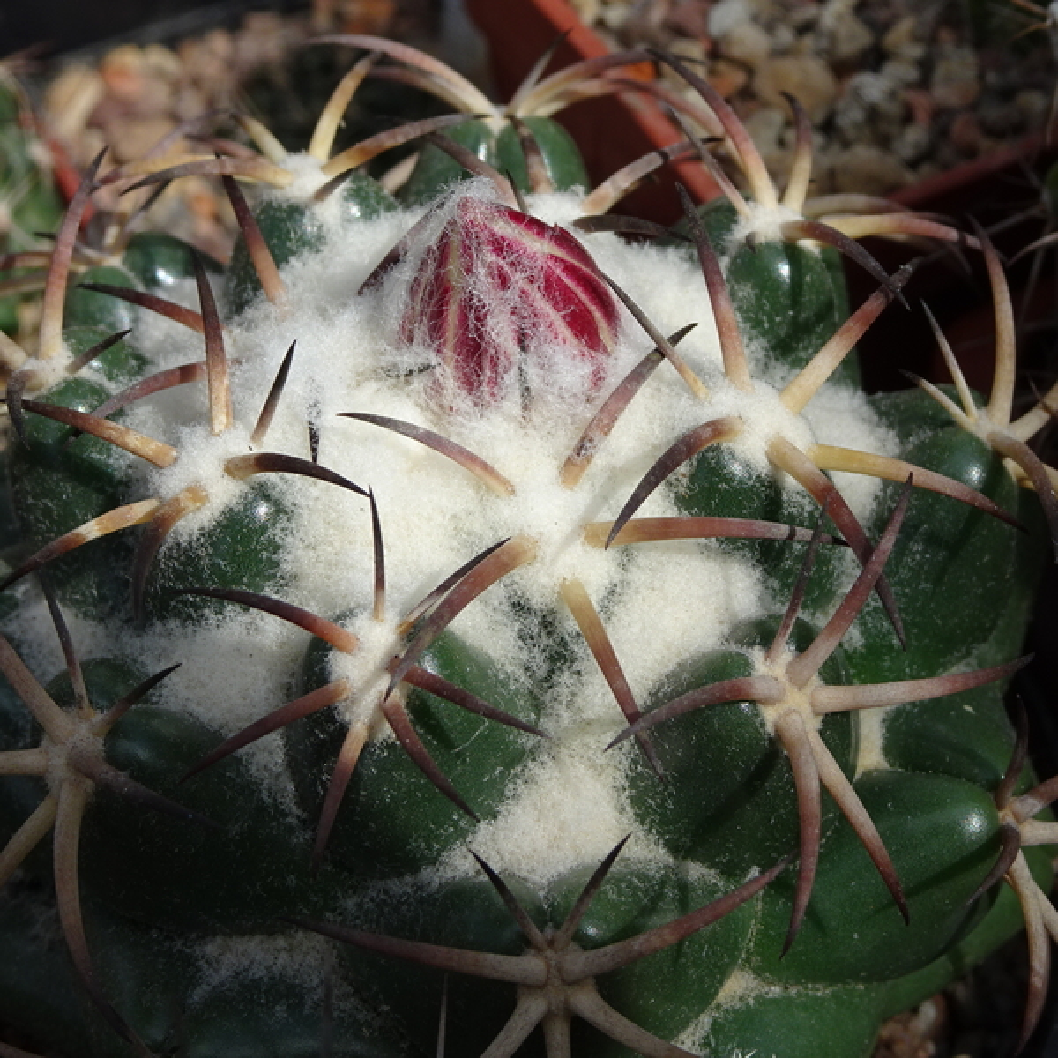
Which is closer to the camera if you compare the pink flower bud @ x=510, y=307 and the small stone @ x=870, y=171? pink flower bud
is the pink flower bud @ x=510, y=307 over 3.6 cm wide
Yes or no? No
